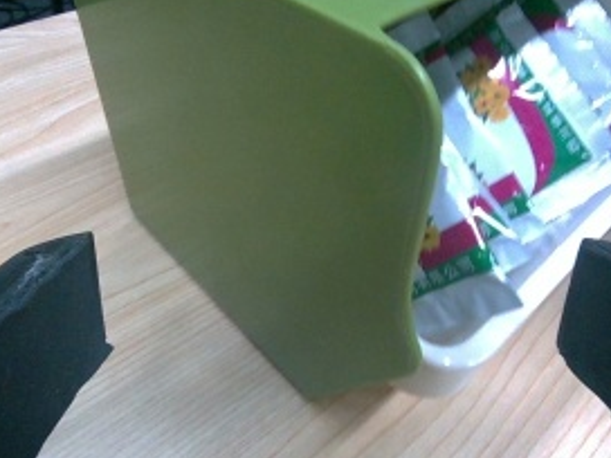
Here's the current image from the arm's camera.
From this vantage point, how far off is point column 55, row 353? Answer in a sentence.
The distance from the camera to point column 55, row 353 comes out to 7.3cm.
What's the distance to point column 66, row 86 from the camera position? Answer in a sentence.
The distance between the lens and point column 66, row 86 is 29.1cm.
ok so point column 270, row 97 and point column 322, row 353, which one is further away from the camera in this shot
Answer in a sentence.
In terms of distance to the camera, between point column 270, row 97 and point column 322, row 353 the larger belongs to point column 322, row 353.
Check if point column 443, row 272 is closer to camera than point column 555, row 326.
yes
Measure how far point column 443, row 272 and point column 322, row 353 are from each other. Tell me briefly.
Straight-line distance, point column 443, row 272 to point column 322, row 353: 4.1cm.
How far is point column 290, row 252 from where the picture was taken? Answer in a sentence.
The range from the camera to point column 290, row 252 is 12.2cm.
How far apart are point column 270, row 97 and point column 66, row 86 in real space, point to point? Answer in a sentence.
Point column 66, row 86 lies at a distance from point column 270, row 97 of about 24.4cm.
